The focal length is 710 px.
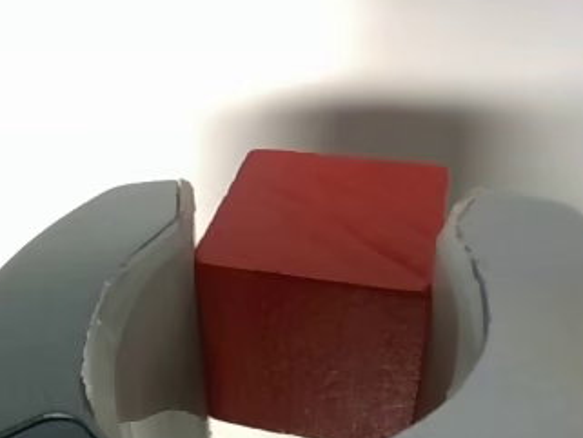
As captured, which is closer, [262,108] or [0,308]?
[0,308]

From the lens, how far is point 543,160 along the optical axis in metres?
0.214

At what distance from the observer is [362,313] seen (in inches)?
4.33

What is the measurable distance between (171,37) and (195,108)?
2.2 cm

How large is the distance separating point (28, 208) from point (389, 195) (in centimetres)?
15.8

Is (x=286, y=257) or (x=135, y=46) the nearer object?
(x=286, y=257)

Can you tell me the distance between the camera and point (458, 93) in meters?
0.208

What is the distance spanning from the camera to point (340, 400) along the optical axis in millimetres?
118

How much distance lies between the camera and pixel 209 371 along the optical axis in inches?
4.72

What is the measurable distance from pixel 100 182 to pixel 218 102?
0.051 m

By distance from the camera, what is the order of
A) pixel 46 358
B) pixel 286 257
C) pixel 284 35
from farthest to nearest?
1. pixel 284 35
2. pixel 286 257
3. pixel 46 358

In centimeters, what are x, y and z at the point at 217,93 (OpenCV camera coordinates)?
(-2.3, -3.8, 21.5)

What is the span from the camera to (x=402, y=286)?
108mm

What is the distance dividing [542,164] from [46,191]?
6.19 inches

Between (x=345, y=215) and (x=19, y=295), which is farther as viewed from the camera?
(x=345, y=215)

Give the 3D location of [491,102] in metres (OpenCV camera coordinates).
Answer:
(0.055, -0.032, 0.208)

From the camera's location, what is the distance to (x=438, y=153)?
0.710 ft

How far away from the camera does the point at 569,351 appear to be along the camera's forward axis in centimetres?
7.5

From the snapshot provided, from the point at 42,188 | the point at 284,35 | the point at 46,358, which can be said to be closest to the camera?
the point at 46,358

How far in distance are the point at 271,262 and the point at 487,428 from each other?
51 millimetres

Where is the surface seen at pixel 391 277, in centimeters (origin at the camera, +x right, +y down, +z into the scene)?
(1.5, 0.9, 11.0)

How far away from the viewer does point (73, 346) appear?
0.080m
